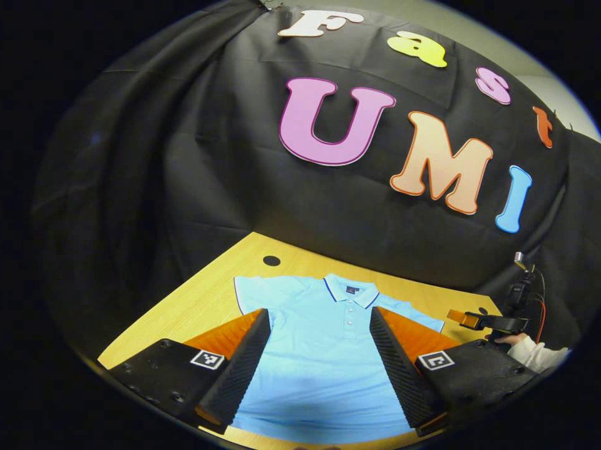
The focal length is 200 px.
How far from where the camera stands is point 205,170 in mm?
616

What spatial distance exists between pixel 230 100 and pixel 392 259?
811 mm

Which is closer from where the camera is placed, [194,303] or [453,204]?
[194,303]

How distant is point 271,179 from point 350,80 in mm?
430

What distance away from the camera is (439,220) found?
51.3cm

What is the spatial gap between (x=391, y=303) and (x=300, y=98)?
72.0 cm

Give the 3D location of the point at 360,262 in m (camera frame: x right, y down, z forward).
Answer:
(0.201, 0.143, 0.640)

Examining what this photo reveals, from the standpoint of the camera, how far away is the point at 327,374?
25.6 cm

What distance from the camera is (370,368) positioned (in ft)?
0.88

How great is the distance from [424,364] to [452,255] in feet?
2.21

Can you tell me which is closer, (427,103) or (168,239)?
(427,103)

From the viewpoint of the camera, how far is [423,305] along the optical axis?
482 millimetres

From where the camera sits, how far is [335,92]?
0.45 meters

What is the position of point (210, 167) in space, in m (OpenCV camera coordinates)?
(-0.312, -0.221, 0.614)

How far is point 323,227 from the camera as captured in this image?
0.63 m

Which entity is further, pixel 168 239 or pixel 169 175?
pixel 168 239

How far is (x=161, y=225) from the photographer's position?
673 millimetres

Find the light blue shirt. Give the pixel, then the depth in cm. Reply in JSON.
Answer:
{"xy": [323, 350], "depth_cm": 31.1}
